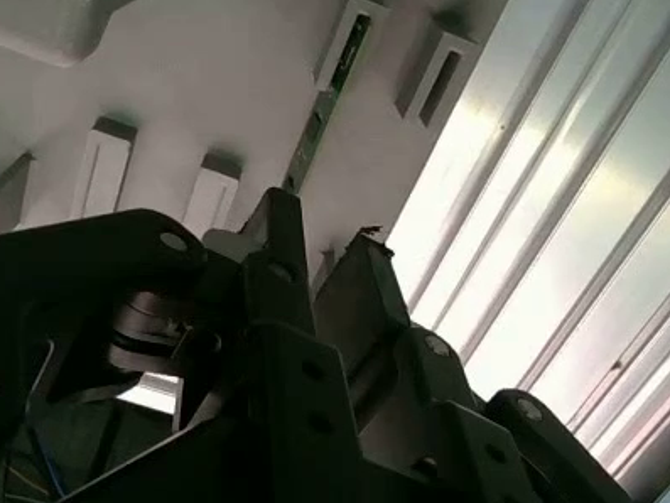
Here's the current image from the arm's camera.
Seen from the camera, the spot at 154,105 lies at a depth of 27 cm.
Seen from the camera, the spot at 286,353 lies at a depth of 9 cm.
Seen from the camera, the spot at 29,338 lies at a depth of 8 cm.
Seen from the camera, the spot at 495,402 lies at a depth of 12 cm.
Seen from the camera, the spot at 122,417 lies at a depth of 134 cm.
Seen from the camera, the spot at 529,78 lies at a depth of 29 cm.
